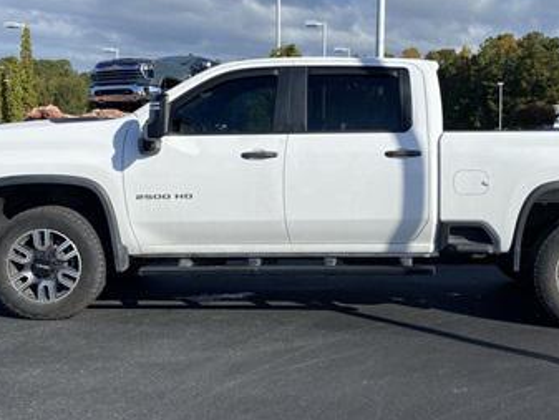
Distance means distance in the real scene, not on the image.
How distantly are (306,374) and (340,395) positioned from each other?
436 millimetres

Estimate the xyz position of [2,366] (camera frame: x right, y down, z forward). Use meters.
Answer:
(-1.81, 1.02, 5.50)

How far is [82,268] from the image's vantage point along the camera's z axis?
6444 millimetres

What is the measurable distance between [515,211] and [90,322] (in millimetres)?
3432

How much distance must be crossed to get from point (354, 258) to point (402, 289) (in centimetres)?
145

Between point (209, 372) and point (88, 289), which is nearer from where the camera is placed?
point (209, 372)

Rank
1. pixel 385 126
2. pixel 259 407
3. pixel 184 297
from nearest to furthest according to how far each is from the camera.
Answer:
pixel 259 407
pixel 385 126
pixel 184 297

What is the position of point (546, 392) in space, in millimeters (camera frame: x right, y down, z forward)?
(1601, 1093, 4791)

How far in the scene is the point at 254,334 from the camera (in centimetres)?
612

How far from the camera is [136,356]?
18.5 ft

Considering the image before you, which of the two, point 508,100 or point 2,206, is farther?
point 508,100

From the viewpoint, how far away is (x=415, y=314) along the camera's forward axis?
671 centimetres

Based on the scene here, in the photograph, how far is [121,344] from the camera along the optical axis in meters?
5.94

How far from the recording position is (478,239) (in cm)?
618

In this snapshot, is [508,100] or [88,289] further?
[508,100]

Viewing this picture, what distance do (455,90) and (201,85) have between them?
244 ft

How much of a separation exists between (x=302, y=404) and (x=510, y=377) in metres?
1.37

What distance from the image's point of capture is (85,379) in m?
5.20

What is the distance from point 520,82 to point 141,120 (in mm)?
68634

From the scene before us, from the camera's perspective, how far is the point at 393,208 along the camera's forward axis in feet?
20.2

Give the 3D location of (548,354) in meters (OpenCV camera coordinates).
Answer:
(1.87, 1.00, 5.54)

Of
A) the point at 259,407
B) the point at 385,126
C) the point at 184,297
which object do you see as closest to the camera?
the point at 259,407

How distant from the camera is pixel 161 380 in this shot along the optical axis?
513 cm
